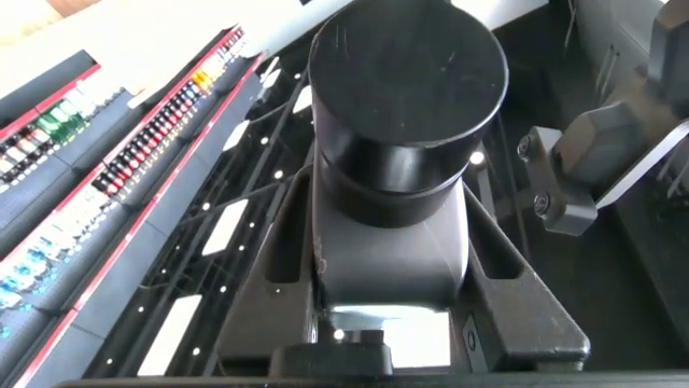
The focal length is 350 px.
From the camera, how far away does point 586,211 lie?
0.856 ft

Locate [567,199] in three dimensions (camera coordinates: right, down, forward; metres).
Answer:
(0.172, 0.007, 0.263)

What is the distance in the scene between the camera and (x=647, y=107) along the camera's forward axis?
24.9cm

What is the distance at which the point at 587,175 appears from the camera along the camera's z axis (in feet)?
0.888

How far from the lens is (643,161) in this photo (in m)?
0.247

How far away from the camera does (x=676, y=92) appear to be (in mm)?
235

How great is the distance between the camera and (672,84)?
0.770 ft

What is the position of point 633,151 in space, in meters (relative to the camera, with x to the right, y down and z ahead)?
(0.212, -0.029, 0.251)

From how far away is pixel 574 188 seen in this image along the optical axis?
0.894 ft

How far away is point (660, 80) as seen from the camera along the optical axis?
0.239 metres

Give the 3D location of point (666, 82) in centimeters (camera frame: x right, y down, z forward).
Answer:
(22.2, -7.4, 23.6)

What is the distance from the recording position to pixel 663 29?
22.7 cm
